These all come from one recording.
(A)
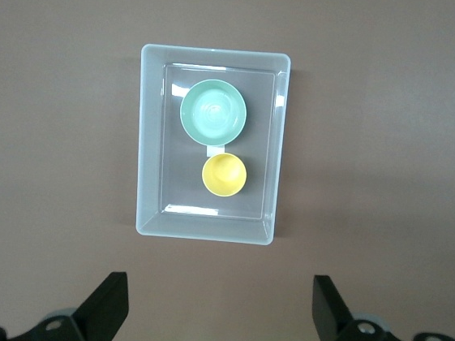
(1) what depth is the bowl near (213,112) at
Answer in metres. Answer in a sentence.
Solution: That's 0.620 m.
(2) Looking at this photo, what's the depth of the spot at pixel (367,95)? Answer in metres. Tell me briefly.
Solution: Around 0.600 m.
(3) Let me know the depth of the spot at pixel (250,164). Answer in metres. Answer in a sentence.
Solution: The depth is 0.634 m.
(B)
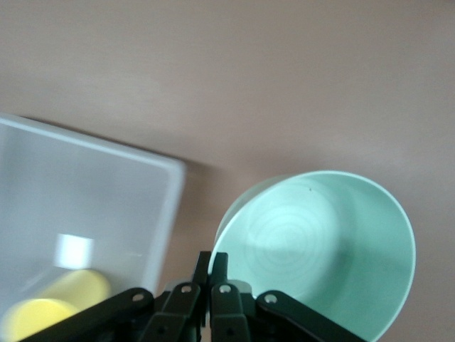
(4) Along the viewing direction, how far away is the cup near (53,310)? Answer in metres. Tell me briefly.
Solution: Maybe 0.281 m.
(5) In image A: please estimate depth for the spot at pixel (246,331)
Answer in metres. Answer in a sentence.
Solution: It's about 0.685 m away.
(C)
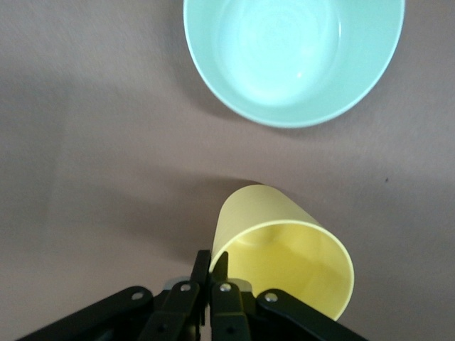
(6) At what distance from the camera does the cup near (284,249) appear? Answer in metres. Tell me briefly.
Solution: Close to 0.199 m.
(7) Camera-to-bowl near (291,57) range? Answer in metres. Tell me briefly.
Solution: Depth: 0.194 m.
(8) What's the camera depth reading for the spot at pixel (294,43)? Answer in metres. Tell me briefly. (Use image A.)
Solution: About 0.595 m from the camera.
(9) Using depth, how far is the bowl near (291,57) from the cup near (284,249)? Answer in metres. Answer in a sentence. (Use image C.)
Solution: They're about 0.137 m apart.
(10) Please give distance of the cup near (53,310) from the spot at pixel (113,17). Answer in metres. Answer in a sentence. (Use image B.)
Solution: I get 0.329 m.
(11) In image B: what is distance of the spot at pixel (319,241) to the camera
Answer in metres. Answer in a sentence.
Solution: It's roughly 0.212 m from the lens.
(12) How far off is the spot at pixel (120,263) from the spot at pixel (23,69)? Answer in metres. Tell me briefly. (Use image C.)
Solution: Approximately 0.162 m.
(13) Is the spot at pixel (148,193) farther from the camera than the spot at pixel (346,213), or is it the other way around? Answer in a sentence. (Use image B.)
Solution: The spot at pixel (148,193) is farther.
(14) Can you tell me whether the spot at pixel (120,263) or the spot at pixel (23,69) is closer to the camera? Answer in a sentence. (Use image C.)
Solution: It's the spot at pixel (23,69).
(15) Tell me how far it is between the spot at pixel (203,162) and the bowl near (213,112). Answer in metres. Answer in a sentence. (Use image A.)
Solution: It comes to 0.102 m.
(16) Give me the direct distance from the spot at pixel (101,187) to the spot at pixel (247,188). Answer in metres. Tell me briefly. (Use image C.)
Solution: roughly 0.114 m
